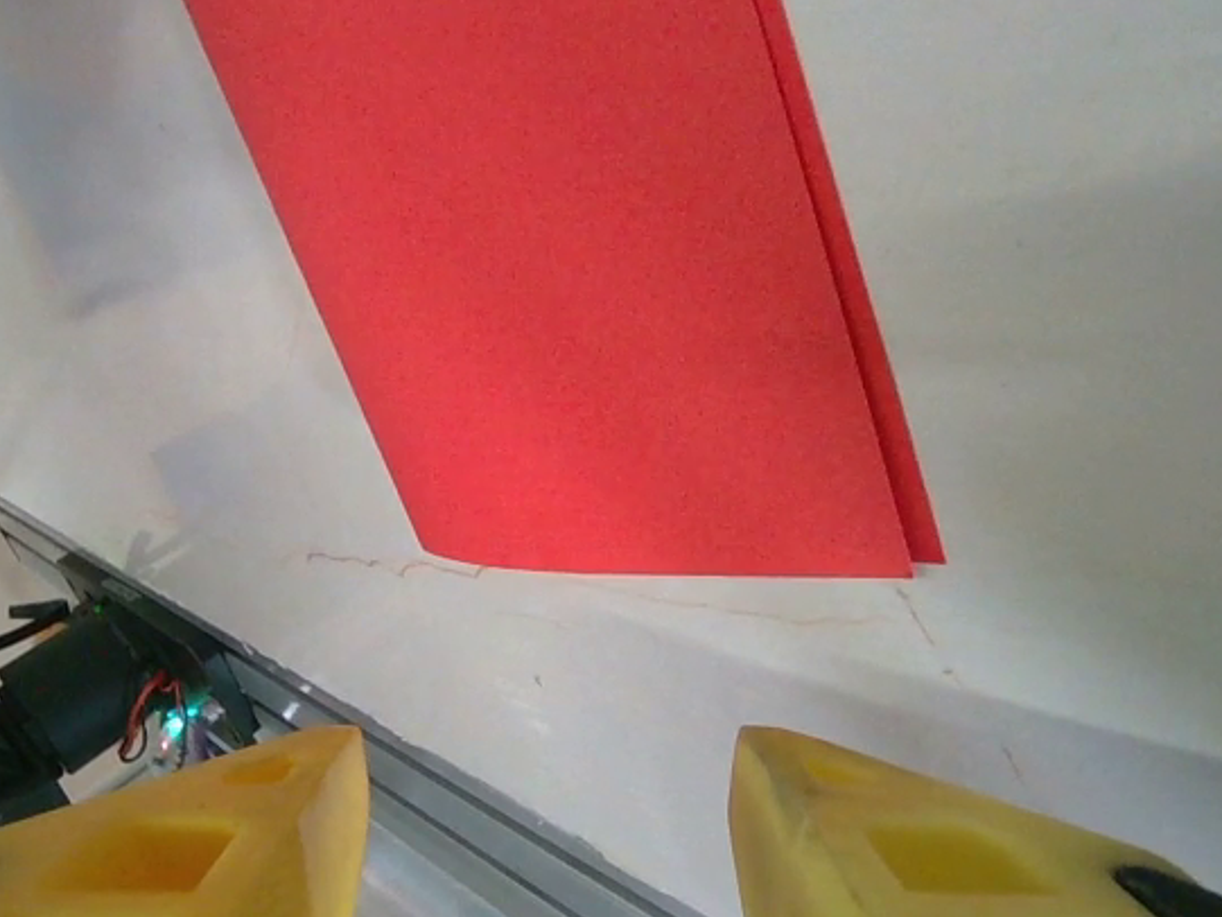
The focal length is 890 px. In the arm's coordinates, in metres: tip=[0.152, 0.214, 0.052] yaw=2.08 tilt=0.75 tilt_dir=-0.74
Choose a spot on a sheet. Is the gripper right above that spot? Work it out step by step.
Sheet: at (543, 249)
Where the gripper would land: (765, 551)
Error right in the image ≈ -0.040 m
Error up in the image ≈ 0.031 m
Image right, in the arm's axes = (cos(yaw), sin(yaw)) = (cos(2.08), sin(2.08)) = (-0.487, 0.873)
Image up, in the arm's axes = (-sin(yaw), cos(yaw)) = (-0.873, -0.487)
Move = error right × image right + error up × image up = -0.040 × (-0.487, 0.873) + 0.031 × (-0.873, -0.487) = (-0.008, -0.050) m
New position = tip + move = (0.152, 0.214) + (-0.008, -0.050) = (0.144, 0.164) m
Distance to move = √((-0.008)² + (-0.050)²) = 0.051 m
Lined up (within 0.02 m)? 0.051 ≥ 0.02, so no
